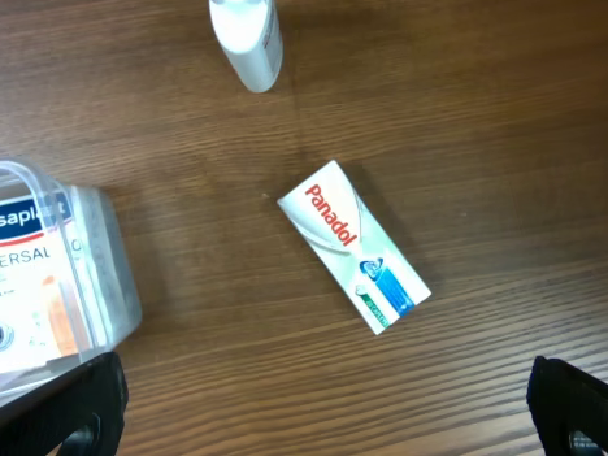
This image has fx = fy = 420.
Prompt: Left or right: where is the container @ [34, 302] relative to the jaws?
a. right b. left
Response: b

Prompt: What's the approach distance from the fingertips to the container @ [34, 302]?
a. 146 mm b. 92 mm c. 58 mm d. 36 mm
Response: a

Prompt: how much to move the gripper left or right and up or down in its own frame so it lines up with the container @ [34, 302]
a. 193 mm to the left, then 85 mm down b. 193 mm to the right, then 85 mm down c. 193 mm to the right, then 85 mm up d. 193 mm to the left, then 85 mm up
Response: a

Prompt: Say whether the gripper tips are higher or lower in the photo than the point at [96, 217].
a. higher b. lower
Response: b

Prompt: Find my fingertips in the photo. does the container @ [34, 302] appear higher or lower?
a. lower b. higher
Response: b

